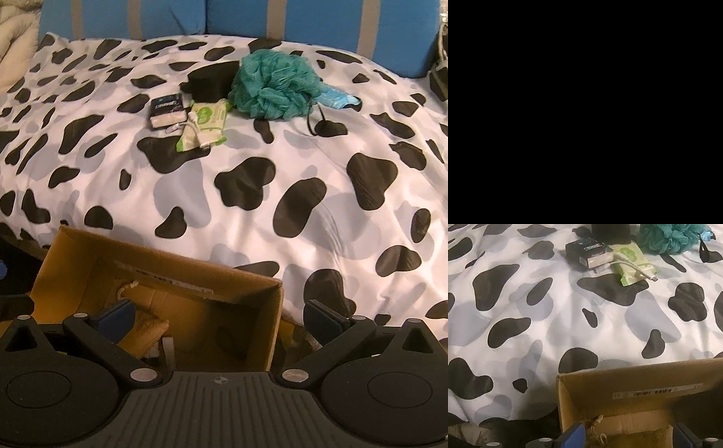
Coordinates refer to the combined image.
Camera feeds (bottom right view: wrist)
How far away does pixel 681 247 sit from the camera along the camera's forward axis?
395mm

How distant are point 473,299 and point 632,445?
31.8 cm

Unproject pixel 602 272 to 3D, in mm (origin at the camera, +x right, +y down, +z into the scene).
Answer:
(25, -102, 371)

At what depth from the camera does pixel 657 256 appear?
0.40 m

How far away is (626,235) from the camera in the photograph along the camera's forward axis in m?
0.39

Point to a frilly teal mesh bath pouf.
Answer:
[669, 229]

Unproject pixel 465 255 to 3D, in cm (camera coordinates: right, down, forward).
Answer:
(-24.6, -16.8, 41.8)

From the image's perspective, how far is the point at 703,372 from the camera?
0.891 feet

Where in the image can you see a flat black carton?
[588,253]

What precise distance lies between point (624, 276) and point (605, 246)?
0.06 m

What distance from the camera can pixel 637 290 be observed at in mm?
345

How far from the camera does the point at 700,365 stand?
25.9 cm

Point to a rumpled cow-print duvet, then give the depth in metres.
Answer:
[503,314], 0.310 metres

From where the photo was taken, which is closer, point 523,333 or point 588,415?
point 523,333

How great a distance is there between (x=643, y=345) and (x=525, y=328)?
15.6cm

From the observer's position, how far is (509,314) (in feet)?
1.01

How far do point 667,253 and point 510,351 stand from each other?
1.061 ft

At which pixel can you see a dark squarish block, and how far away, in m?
(611, 224), 0.380 m

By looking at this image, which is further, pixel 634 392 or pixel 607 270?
pixel 607 270

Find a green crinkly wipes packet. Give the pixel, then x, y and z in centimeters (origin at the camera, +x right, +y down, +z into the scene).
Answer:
(632, 253), at (7.4, -14.1, 37.7)

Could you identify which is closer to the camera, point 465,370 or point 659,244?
point 465,370

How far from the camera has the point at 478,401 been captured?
1.011 feet
